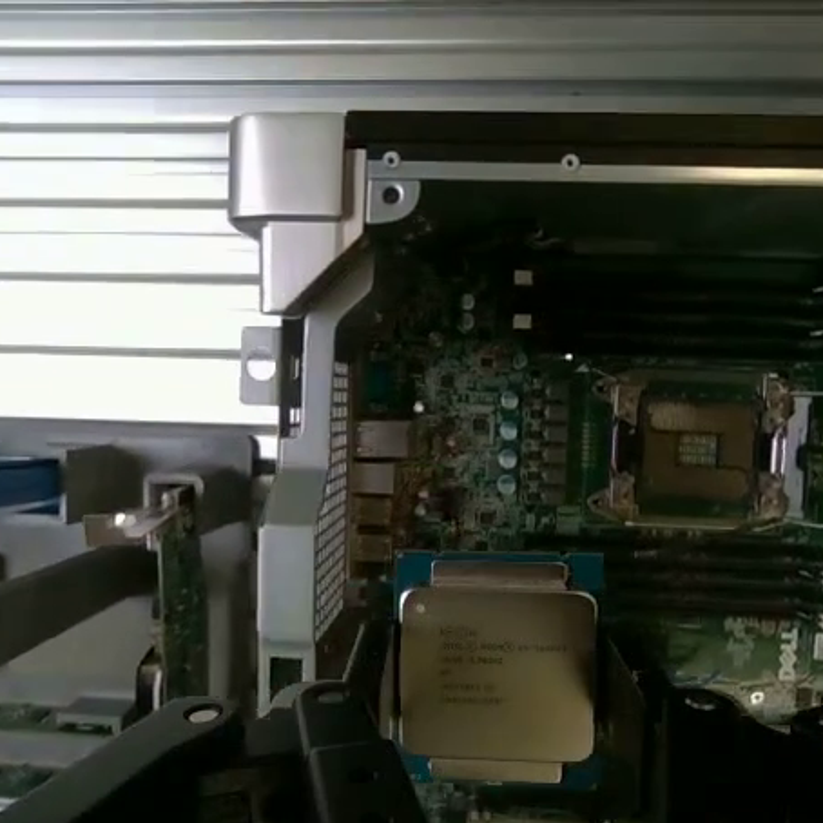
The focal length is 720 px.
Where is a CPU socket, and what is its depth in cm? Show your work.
Position in the image: (695, 439)
Opposite edges: (609, 446), (779, 455)
Size in the image = sqrt((779 - 609)^2 + (455 - 446)^2) = 170 px
Real size: about 8.2 cm
Depth = focal length * real size / size in the image = 720 * 8.2 / 170 = 34.7 cm
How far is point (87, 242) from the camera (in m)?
0.38
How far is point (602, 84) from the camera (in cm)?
36.2
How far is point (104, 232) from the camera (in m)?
0.38
